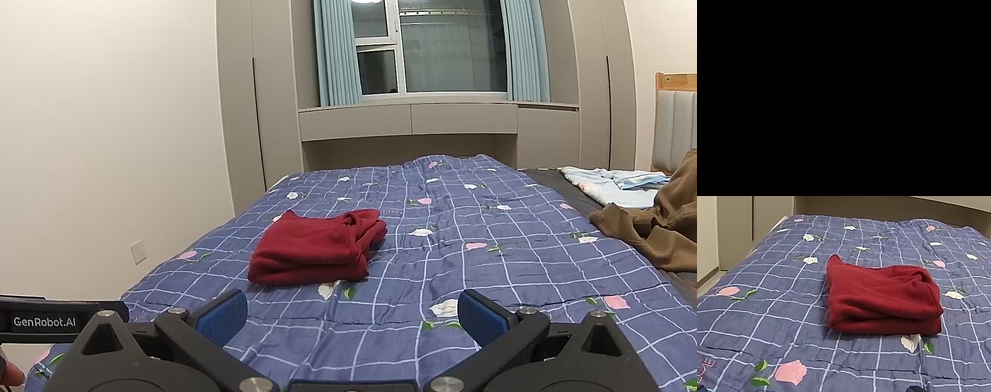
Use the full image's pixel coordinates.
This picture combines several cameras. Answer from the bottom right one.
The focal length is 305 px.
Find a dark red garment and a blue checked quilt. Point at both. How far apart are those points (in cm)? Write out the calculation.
Dark red garment: at (881, 299), depth ≈ 46.9 cm
Blue checked quilt: at (804, 358), depth ≈ 41.7 cm
Difference across the image ≈ 14.7 cm
Depth difference = 46.9 - 41.7 = 5.2 cm
Total distance = √(difference across the image² + depth difference²) = √(14.7² + 5.2²) = 15.6 cm
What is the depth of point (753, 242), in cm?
203.9
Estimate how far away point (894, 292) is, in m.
0.505
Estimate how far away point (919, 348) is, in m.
0.440
